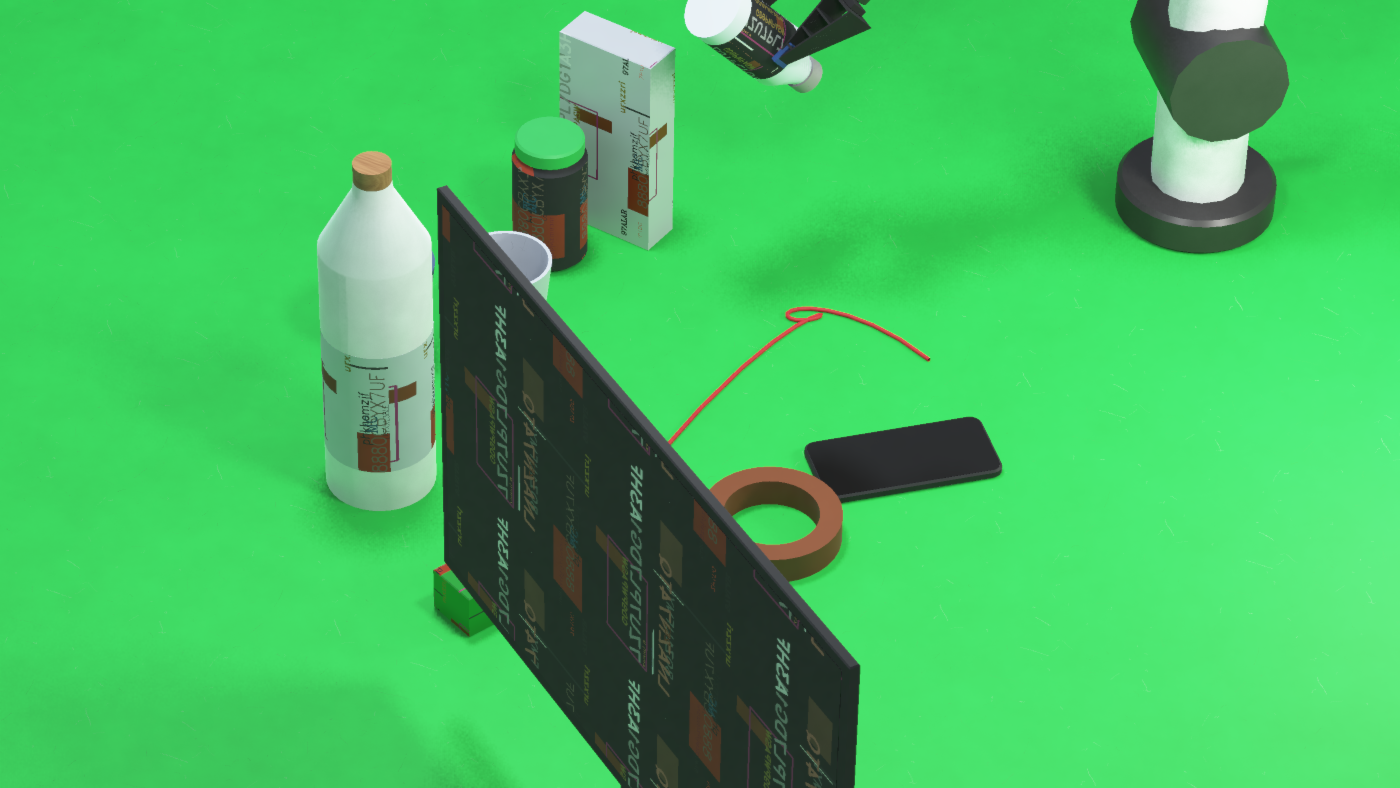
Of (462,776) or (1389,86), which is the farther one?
(1389,86)

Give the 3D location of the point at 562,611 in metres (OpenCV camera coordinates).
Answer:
(-0.097, 0.154, 3.634)

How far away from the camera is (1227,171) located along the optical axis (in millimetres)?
4314

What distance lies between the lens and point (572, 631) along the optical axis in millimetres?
3628

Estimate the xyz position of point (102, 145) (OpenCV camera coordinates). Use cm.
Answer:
(-51.5, -21.4, 442.3)

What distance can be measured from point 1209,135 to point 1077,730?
621 mm

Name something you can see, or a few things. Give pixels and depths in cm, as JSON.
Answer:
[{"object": "box", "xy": [622, 124], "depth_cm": 425.6}]

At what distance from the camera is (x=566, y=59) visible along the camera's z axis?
4.253 metres

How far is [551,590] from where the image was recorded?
364.0 cm

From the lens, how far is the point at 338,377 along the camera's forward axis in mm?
3985

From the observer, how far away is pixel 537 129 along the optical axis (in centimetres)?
424.6

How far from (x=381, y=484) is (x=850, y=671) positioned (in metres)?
0.894

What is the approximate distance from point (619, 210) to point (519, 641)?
677mm

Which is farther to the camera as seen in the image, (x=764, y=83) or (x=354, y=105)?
(x=354, y=105)

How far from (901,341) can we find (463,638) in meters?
0.505

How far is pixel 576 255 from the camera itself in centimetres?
429.1

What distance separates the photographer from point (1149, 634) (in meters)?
3.961

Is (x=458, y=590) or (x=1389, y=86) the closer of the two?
(x=458, y=590)
